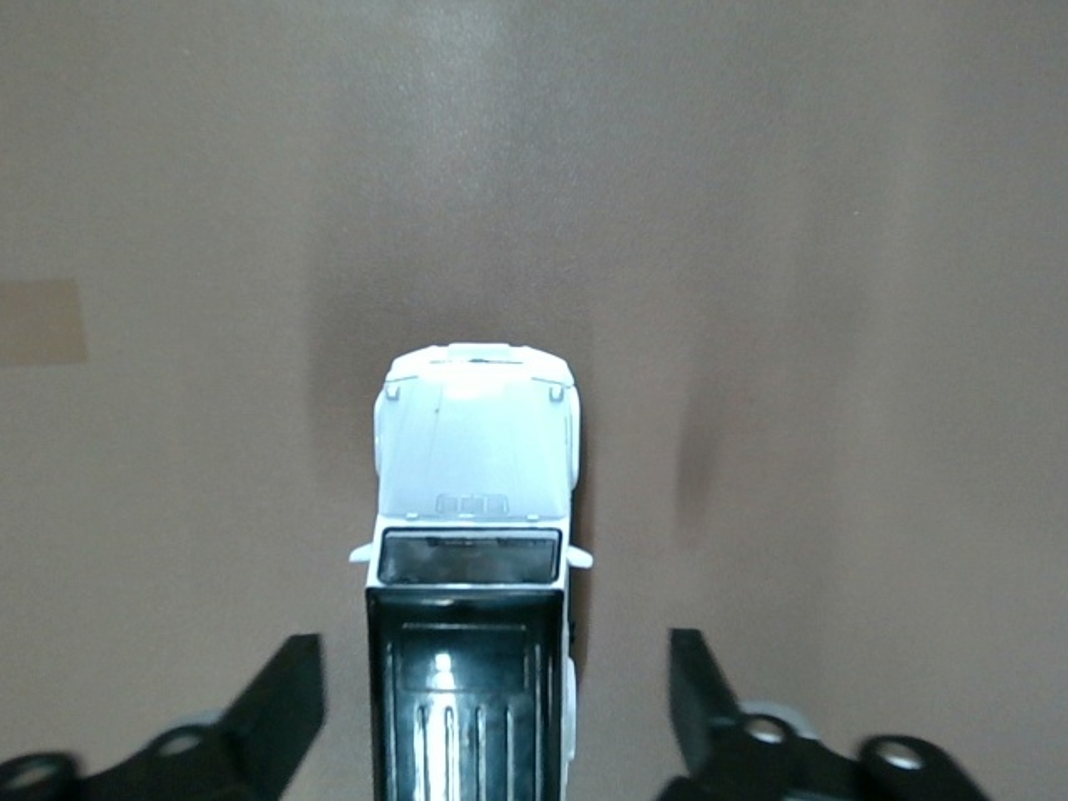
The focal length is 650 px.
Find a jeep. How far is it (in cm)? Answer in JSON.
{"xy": [471, 569], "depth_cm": 14.1}
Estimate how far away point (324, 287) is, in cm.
17.7
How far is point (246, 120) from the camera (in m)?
0.171
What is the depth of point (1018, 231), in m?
0.173
